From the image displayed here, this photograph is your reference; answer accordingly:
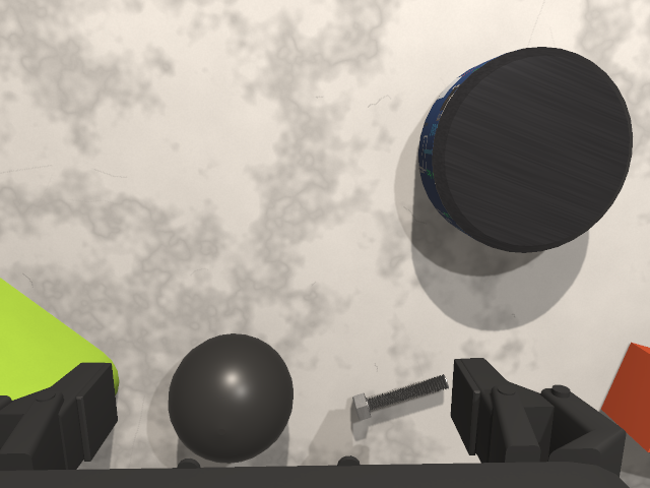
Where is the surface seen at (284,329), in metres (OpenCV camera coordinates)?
(-0.021, 0.044, 0.252)

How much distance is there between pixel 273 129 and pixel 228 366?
4.29 inches

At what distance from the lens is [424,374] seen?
0.260 meters

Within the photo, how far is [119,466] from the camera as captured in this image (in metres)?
0.265

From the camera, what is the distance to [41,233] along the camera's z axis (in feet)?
0.777

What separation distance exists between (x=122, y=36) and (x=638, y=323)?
0.291 m

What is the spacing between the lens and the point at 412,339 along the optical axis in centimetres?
25.5

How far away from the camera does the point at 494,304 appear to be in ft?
0.829

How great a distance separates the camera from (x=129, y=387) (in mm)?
255

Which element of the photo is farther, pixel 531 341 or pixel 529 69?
pixel 531 341

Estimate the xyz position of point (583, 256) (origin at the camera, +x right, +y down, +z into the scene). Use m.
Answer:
(0.131, 0.006, 0.249)

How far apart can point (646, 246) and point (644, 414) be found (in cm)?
8.2

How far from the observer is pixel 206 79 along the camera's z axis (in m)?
0.225

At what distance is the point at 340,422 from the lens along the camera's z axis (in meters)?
0.264

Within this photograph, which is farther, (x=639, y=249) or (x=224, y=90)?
(x=639, y=249)

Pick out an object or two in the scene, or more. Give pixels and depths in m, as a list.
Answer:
- can [526, 149]: 0.202 m
- bolt [397, 395]: 0.252 m
- ball [231, 398]: 0.200 m

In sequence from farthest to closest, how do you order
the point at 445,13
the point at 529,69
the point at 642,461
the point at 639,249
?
the point at 642,461
the point at 639,249
the point at 445,13
the point at 529,69

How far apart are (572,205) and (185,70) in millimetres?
180
